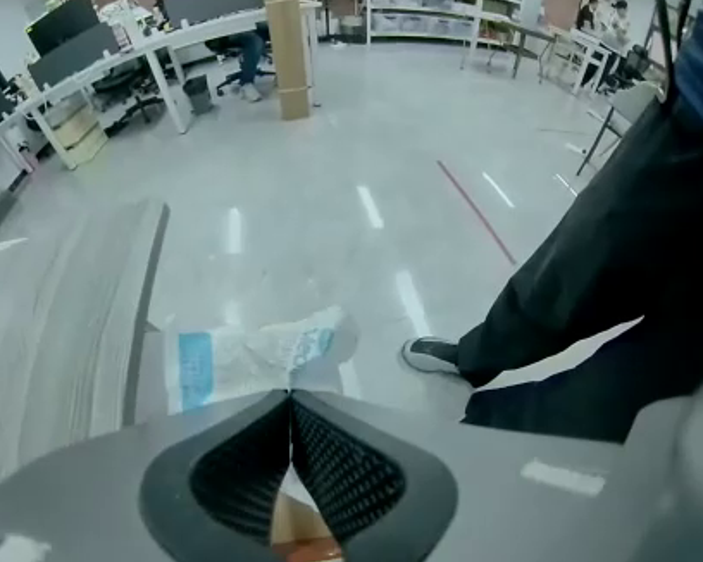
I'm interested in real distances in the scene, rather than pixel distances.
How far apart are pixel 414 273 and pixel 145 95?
143.75 inches

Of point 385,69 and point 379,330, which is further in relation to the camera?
point 385,69

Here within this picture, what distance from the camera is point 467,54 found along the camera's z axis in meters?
3.23

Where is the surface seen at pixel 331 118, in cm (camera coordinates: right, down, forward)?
(-10.0, -119.3, 169.9)

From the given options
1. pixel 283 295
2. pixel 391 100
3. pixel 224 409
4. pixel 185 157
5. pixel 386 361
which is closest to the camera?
pixel 224 409

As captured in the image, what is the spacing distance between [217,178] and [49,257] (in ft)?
4.58

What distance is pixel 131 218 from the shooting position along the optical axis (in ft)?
0.51

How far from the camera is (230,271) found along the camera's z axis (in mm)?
971

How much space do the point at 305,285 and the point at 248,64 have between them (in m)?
2.10

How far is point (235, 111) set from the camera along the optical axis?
179.3 cm

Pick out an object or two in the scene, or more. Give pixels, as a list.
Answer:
- bag (243,354)

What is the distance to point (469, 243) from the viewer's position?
1.13 metres

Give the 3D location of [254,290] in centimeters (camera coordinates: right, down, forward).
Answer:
(-36.7, 4.0, 93.6)

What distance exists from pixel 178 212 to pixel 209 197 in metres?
0.19

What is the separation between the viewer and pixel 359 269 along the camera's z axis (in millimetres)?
1018

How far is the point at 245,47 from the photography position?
5.065ft

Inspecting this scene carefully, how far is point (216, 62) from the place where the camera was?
9.044ft

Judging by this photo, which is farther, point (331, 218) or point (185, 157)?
point (185, 157)
